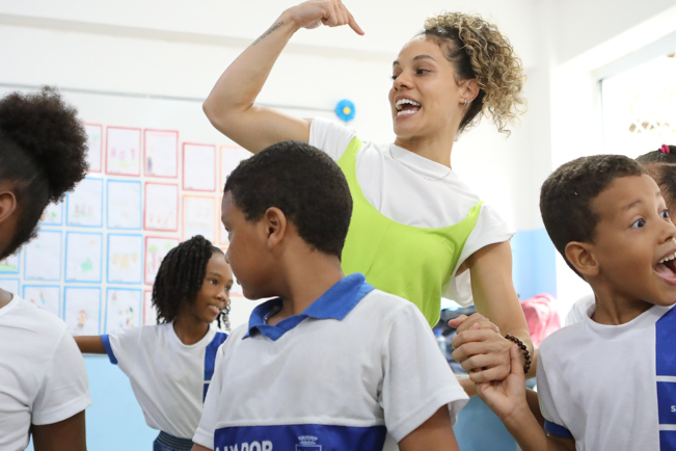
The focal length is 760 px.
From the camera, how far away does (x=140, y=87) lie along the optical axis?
3.83 meters

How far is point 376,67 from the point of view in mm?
4301

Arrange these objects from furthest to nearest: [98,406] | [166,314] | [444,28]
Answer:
[98,406]
[166,314]
[444,28]

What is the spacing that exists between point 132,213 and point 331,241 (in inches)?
110

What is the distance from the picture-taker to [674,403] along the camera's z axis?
3.53ft

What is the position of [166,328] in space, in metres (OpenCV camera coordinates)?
(-0.57, 0.35, 2.48)

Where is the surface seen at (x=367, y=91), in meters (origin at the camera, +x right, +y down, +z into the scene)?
(0.16, -0.74, 4.25)

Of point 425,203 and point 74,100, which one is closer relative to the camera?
point 425,203

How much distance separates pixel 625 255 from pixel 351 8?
3266mm

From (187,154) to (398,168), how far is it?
2631mm

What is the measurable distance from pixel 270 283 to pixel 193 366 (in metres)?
1.38

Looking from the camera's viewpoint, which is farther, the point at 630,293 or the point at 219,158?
the point at 219,158

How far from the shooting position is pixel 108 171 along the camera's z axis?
370cm

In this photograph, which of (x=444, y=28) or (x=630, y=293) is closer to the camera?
(x=630, y=293)

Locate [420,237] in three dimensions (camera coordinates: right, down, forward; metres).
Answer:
(0.13, 0.02, 1.27)

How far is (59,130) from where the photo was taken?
1.16 meters

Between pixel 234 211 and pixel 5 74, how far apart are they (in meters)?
3.02

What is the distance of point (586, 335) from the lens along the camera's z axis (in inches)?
47.5

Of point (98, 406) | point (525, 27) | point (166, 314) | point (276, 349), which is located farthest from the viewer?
point (525, 27)

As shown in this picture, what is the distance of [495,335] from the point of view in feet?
3.65

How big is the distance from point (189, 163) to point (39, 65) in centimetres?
87

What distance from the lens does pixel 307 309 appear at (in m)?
1.00

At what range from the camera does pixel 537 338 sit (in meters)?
3.84
